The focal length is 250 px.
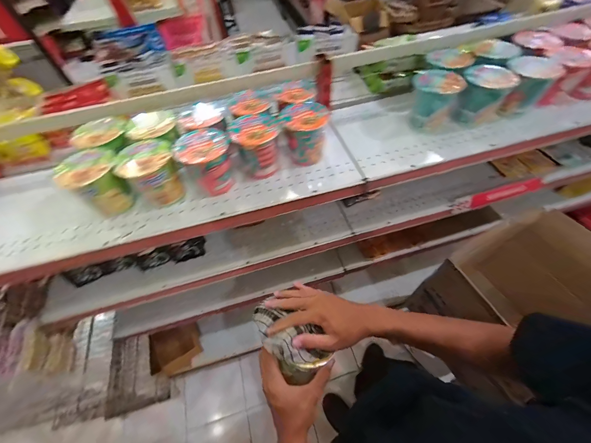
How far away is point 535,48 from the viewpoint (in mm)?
647

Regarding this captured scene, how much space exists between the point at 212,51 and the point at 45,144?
503mm

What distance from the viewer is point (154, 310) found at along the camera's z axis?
0.957m

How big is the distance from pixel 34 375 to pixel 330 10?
2.526m

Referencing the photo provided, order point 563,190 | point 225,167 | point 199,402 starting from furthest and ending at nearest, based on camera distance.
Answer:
point 199,402 → point 563,190 → point 225,167

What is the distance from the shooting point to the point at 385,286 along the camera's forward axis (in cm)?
131.7

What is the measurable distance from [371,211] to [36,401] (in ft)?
3.459

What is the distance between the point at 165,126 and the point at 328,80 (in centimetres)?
41.2

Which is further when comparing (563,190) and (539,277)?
(563,190)

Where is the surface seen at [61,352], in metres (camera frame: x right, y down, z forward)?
(-0.680, 0.381, 0.736)

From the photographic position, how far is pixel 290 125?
0.524 m

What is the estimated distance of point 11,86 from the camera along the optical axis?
32.60 inches

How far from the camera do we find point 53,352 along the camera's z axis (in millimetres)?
718

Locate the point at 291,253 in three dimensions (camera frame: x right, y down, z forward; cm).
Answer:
(-1.2, 9.9, 79.1)

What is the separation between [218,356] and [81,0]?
2621 millimetres

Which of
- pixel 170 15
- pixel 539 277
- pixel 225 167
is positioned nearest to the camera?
pixel 225 167

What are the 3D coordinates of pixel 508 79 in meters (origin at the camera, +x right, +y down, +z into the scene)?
(0.476, -0.318, 0.564)

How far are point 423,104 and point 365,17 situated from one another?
1713 millimetres

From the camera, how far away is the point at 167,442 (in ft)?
4.014

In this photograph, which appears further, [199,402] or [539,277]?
[199,402]

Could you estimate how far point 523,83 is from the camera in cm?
58.9

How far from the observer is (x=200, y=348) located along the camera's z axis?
120.7 cm
